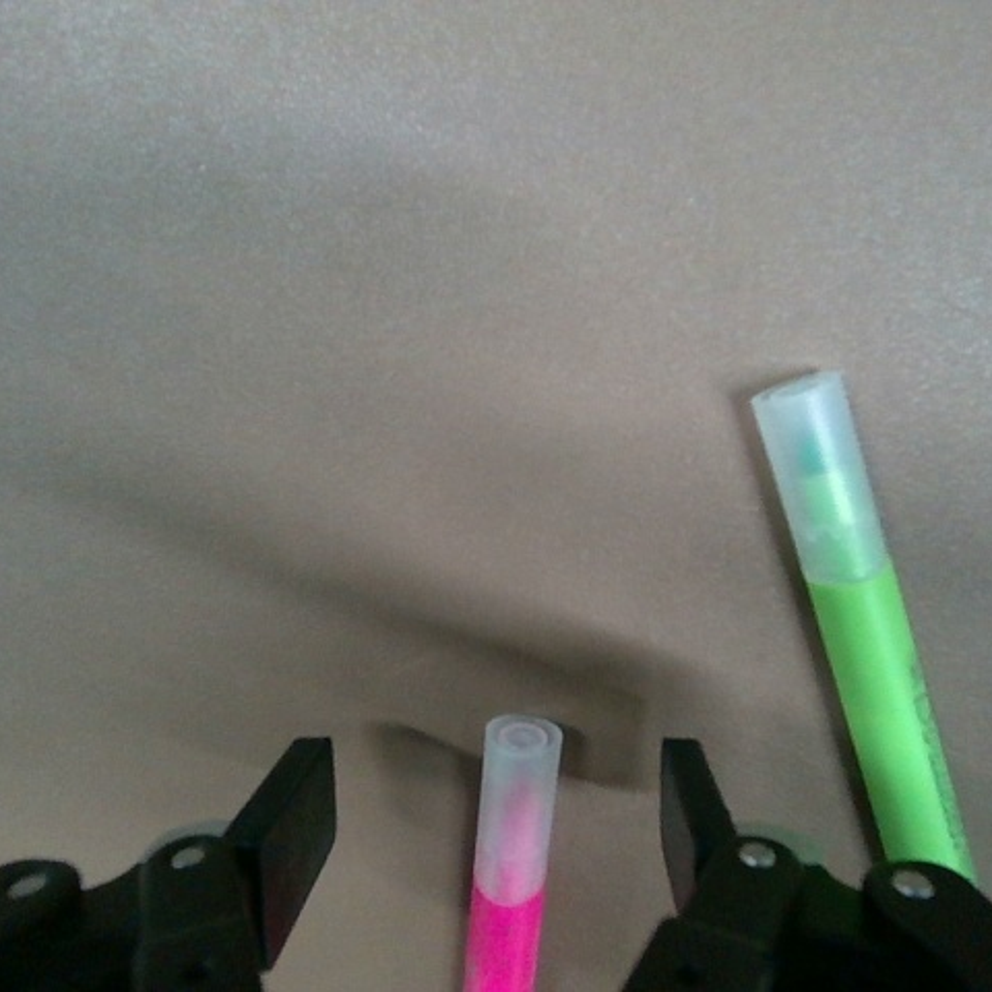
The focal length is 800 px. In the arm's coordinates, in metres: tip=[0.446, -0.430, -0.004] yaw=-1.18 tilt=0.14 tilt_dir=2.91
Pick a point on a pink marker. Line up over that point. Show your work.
Pink marker: at (511, 869)
Where the gripper would land: (497, 807)
Offset right in the image ≈ 0.004 m
Offset up in the image ≈ -0.012 m
Image right, in the arm's axes = (cos(yaw), sin(yaw)) = (cos(-1.18), sin(-1.18)) = (0.381, -0.925)
Image up, in the arm's axes = (-sin(yaw), cos(yaw)) = (0.925, 0.381)
Move = offset right * image right + offset up * image up = 0.004 * (0.381, -0.925) + (-0.012) * (0.925, 0.381) = (-0.010, -0.008) m
New position = tip + move = (0.446, -0.430) + (-0.010, -0.008) = (0.436, -0.438) m
Distance to move = sqrt((-0.010)^2 + (-0.008)^2) = 0.013 m
Lined up before moving (within 0.02 m)? 0.013 < 0.02, so yes
